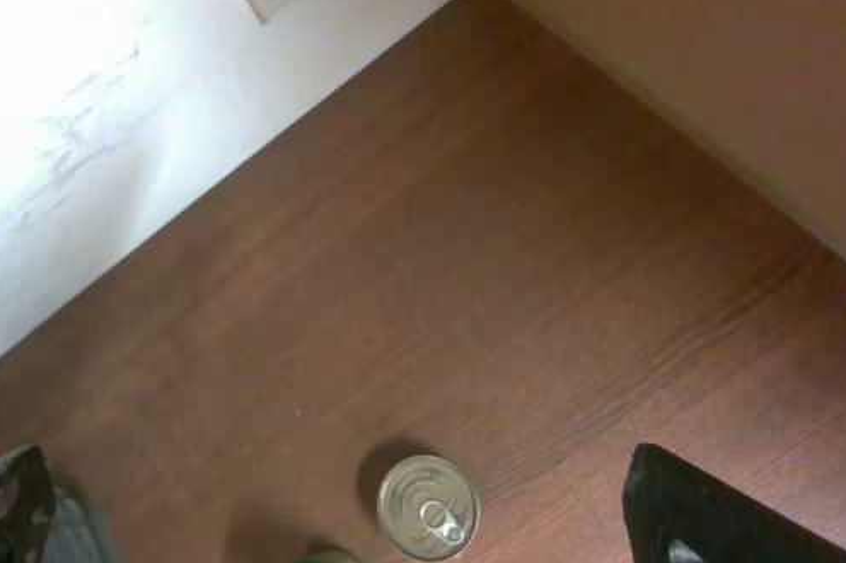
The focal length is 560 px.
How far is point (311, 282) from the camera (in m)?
0.53
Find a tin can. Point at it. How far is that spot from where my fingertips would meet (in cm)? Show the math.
Where the fingertips would meet: at (341, 474), depth ≈ 9.5 cm
Tin can: at (428, 504), depth ≈ 41.2 cm
Forward = object depth - fingertip depth = 41.2 - 9.5 = 31.7 cm
Right of the fingertips ≈ 6.4 cm
Down from the fingertips ≈ 13.9 cm
Straight-line distance = sqrt(forward^2 + right^2 + down^2) = sqrt(31.7^2 + 6.4^2 + 13.9^2) = 35.2 cm
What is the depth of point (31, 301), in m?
0.58
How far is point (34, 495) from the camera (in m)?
0.09
